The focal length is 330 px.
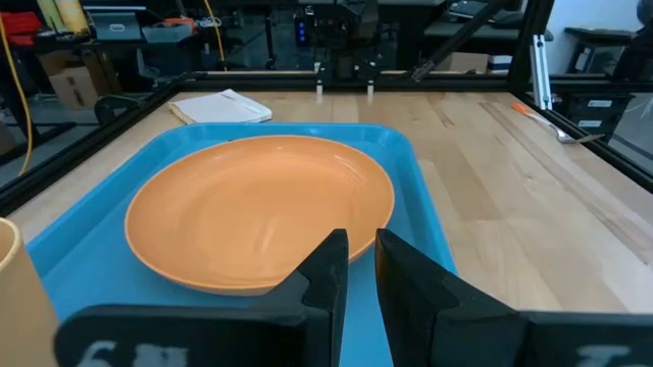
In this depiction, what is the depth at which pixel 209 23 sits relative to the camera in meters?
2.182

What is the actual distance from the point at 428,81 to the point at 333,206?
494 mm

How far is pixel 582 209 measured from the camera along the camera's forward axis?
14.01 inches

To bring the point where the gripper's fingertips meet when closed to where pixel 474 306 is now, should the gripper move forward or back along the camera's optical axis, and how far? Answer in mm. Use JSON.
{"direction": "back", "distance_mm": 51}

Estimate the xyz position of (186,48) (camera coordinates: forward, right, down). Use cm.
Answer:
(184.5, -80.6, -78.1)

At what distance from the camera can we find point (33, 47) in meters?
1.648

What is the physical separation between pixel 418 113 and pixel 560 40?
2815mm

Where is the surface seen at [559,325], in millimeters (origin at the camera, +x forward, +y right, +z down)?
(34, 24, 15)

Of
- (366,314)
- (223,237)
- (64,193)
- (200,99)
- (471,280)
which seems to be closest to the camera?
(366,314)

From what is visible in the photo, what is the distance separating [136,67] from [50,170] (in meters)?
2.692

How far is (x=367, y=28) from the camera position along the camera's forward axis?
0.630 meters

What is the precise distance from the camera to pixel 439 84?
28.28 inches

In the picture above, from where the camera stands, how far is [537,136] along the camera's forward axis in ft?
1.703

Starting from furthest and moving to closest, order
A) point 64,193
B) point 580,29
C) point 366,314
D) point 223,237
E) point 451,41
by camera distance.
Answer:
1. point 580,29
2. point 451,41
3. point 64,193
4. point 223,237
5. point 366,314

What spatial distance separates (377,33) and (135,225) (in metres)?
0.573

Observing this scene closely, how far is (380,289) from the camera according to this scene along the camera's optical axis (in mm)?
95

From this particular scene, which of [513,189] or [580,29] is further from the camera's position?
[580,29]

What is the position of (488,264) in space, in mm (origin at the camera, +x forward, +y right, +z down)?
(290, 140, 68)

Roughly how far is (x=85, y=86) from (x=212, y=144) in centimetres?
287.8

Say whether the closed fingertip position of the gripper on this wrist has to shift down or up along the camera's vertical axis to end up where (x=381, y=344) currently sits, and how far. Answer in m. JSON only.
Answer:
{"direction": "down", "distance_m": 0.089}

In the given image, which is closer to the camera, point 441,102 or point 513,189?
point 513,189

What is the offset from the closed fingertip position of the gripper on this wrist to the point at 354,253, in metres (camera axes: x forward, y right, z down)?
(0.145, 0.009, 0.032)

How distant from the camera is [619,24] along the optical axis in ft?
7.559

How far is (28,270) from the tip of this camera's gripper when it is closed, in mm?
169

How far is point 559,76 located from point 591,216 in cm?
54.5

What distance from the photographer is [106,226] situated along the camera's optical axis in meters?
0.333

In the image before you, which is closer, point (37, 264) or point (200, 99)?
point (37, 264)
